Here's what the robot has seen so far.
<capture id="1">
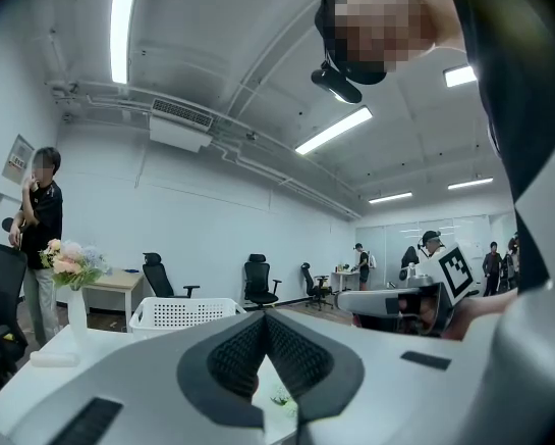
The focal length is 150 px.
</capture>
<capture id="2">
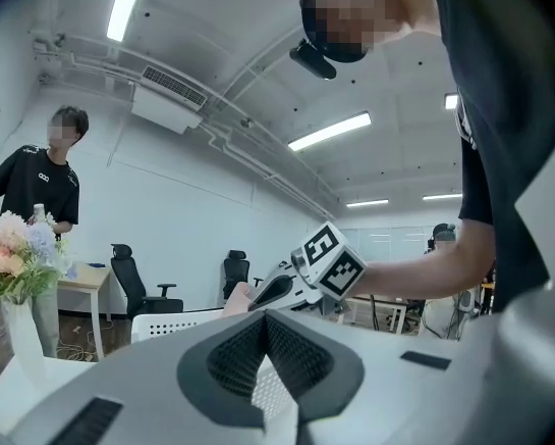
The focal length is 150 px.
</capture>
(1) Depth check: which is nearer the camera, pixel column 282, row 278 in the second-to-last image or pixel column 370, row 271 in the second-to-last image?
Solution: pixel column 282, row 278 in the second-to-last image
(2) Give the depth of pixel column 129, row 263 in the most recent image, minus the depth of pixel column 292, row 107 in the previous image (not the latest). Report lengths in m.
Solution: -1.19m
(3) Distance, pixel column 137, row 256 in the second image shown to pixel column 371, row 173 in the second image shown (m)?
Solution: 5.87m
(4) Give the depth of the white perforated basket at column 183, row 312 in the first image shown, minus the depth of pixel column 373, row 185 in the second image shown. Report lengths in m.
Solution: -4.03m
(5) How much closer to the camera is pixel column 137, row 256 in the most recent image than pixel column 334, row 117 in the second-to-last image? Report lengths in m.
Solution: 0.95m
